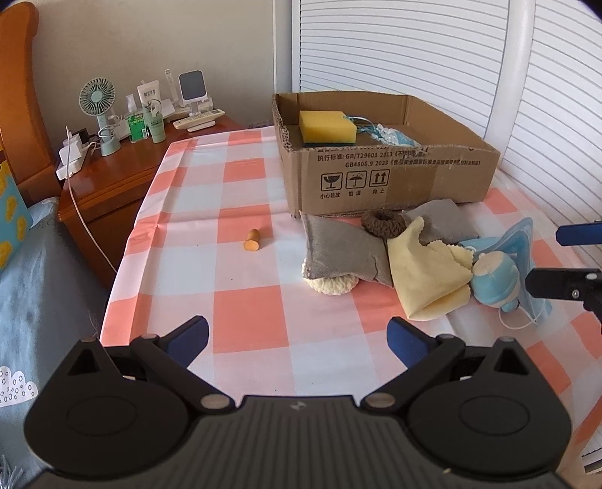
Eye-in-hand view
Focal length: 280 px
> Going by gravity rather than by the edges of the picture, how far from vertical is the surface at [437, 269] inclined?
~76°
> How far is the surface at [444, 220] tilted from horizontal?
~12°
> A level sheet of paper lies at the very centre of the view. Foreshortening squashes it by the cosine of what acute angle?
~45°
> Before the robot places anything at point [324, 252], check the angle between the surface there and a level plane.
~9°
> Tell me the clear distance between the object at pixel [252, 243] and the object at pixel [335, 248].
~0.04 meters
